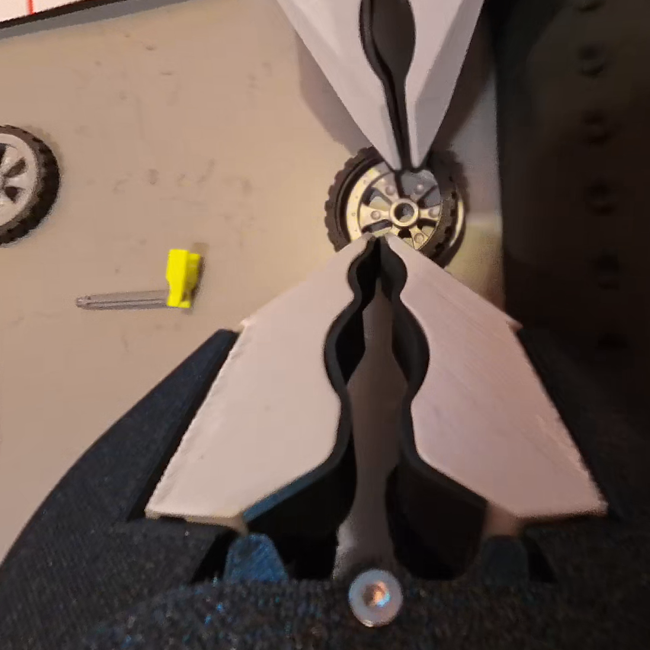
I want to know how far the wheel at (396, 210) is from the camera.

153 mm.

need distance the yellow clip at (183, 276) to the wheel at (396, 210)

74 mm.

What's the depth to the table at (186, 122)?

183 mm.

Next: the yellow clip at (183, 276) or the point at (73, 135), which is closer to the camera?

The yellow clip at (183, 276).

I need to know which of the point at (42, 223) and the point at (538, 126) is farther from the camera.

The point at (42, 223).

